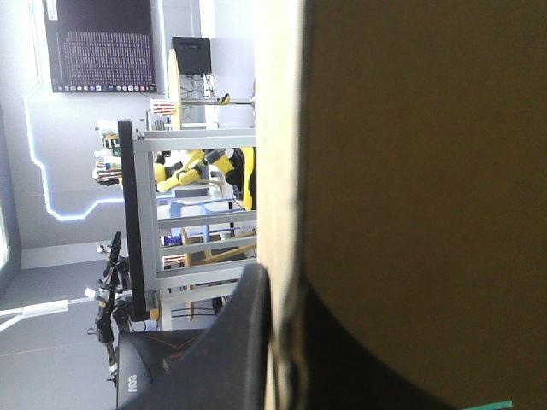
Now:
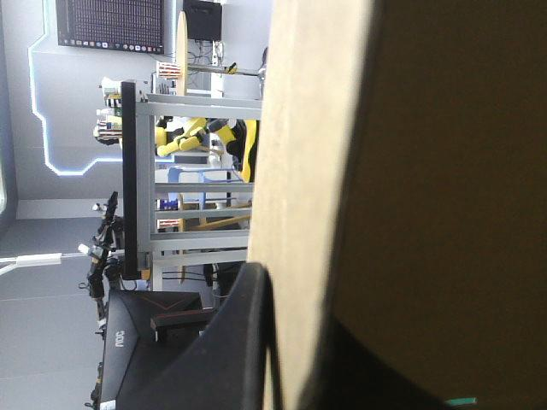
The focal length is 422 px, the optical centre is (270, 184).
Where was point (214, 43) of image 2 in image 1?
[206, 76]
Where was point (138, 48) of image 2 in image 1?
[131, 88]
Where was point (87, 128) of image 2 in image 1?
[86, 171]
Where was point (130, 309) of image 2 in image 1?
[141, 352]
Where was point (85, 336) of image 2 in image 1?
[97, 384]
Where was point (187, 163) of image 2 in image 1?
[188, 197]
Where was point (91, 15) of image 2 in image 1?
[83, 61]
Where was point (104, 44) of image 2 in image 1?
[98, 88]
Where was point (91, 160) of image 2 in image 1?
[93, 202]
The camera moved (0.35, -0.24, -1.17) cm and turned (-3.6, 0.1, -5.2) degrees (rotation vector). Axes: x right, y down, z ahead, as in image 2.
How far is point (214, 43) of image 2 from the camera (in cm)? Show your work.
Same point in image 1: (206, 76)
Lens distortion: small
Without the rotation = (206, 76) rotated by (3.6, -0.1, 5.2) degrees = (215, 42)
Shift in x = 215 - 214 = 1 px, too small to triangulate
Depth ~ 429.2 cm
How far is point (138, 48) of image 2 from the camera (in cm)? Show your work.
Same point in image 1: (131, 88)
Lens distortion: small
Without the rotation = (131, 88) rotated by (3.6, -0.1, 5.2) degrees = (138, 47)
Shift in y = 47 - 48 = -1 px, too small to triangulate
Depth ~ 486.9 cm
